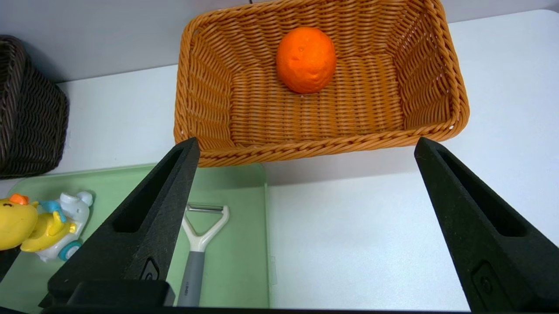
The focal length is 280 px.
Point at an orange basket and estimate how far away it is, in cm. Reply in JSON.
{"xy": [393, 100], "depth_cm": 35.5}
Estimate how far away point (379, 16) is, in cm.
33.7
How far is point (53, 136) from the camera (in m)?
0.41
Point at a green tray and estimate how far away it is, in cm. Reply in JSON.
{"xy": [232, 186], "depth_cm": 36.8}
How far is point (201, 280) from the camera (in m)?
0.33
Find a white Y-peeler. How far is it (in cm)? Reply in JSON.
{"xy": [191, 286], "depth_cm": 31.7}
